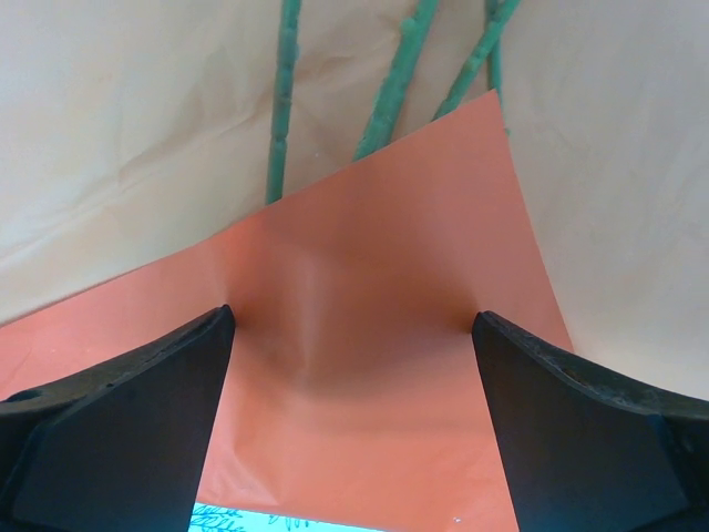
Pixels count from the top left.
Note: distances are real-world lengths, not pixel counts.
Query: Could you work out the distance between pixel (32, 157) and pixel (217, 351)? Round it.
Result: 8 centimeters.
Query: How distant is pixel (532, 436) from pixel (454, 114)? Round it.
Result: 10 centimeters.
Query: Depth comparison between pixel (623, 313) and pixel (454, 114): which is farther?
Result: Pixel (623, 313).
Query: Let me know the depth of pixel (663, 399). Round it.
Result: 7 centimeters.
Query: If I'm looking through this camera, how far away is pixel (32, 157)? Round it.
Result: 14 centimeters.
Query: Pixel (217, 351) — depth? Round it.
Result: 13 centimeters.
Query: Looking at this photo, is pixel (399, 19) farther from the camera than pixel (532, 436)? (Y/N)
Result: Y.
